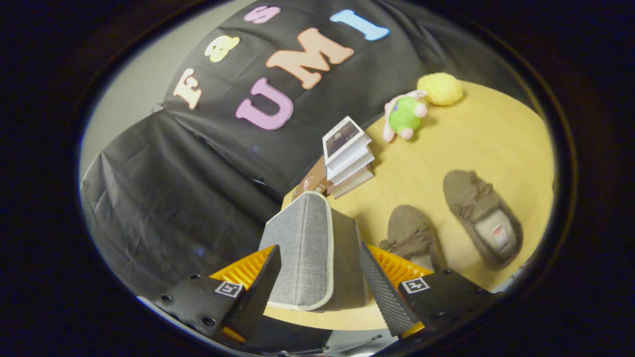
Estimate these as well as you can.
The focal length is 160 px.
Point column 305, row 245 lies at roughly 22.7 centimetres from the camera.
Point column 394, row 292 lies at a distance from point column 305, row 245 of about 18.0 centimetres.
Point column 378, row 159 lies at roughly 50.8 centimetres from the camera.
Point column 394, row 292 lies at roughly 6.3 centimetres from the camera.
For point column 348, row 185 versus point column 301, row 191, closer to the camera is point column 348, row 185.
